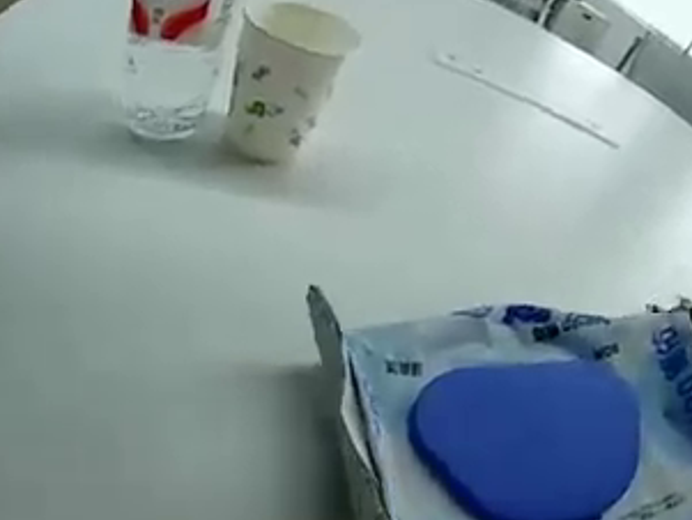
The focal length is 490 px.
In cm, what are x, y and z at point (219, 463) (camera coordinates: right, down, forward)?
(-4.6, 7.0, 15.6)

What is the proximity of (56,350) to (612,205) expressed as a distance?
46.5cm

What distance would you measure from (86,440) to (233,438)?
55mm

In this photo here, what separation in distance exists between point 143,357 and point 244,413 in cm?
4.5

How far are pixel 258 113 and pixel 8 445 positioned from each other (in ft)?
0.646

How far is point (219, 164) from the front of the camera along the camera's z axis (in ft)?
0.871

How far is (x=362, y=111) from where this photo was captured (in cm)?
36.1

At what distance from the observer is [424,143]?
0.358 m

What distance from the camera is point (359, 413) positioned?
5.28 inches

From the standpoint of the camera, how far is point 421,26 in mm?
595

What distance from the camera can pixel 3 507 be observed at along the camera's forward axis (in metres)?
0.117

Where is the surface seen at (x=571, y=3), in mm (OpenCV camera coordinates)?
(1488, -1849, 2790)

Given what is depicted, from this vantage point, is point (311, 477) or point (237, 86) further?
point (237, 86)

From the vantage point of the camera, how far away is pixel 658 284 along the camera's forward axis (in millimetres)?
358

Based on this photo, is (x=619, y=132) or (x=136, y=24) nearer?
(x=136, y=24)

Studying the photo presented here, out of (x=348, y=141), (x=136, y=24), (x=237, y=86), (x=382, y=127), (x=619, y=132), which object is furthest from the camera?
(x=619, y=132)

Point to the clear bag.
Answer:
(534, 442)

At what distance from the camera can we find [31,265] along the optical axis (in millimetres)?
182
